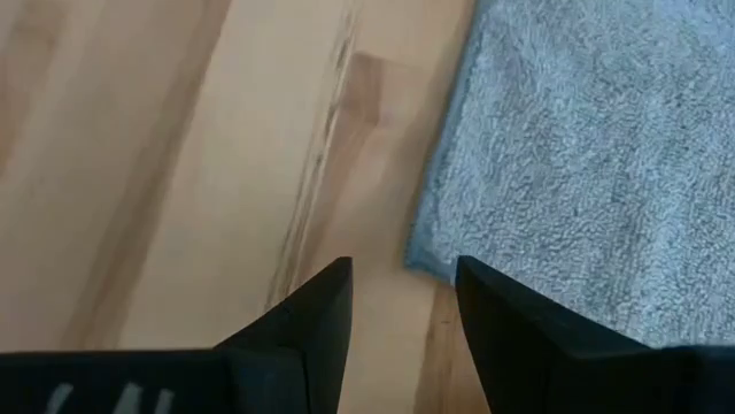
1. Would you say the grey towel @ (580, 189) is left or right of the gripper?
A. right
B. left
A
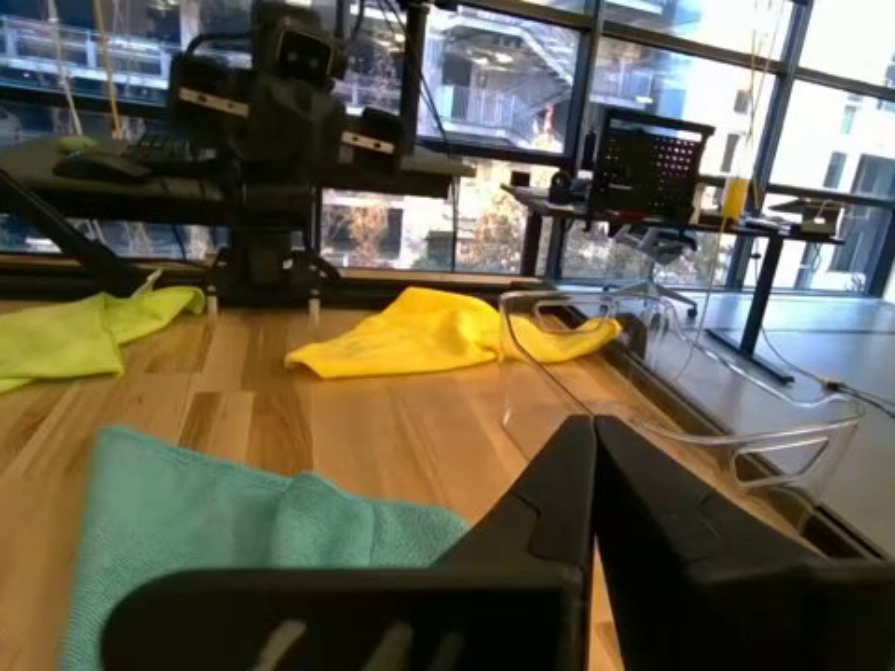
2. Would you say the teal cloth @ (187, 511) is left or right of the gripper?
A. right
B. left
B
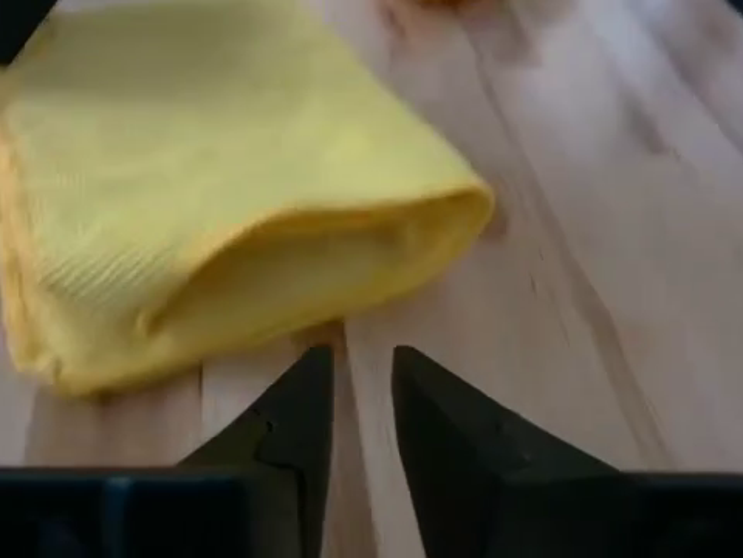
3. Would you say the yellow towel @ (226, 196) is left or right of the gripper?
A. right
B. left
B
